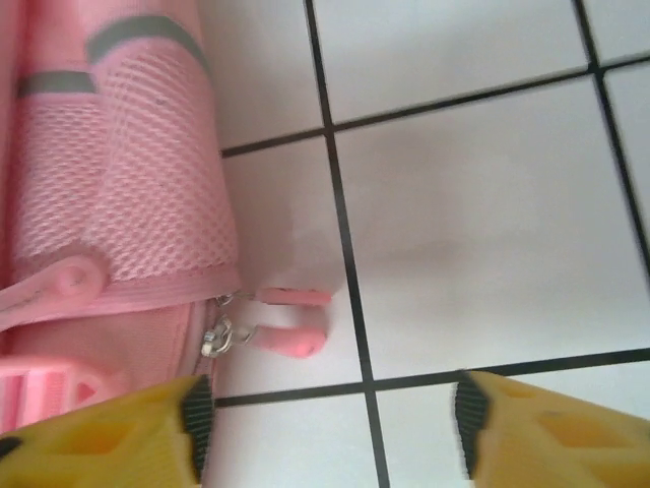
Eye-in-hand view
How far away from the viewer does the spot at 402,172 sit in cm? 15.3 centimetres from the camera.
How far away from the viewer does the spot at 263,380 sit in cm? 15.4 centimetres from the camera.
How far away from the viewer does the spot at 646,288 sit in cm? 13.2 centimetres from the camera.
How far away from the viewer does the spot at 316,411 sit in cm? 14.9 centimetres from the camera.
How far away from the viewer does the spot at 377,32 sit in cm? 16.2 centimetres from the camera.
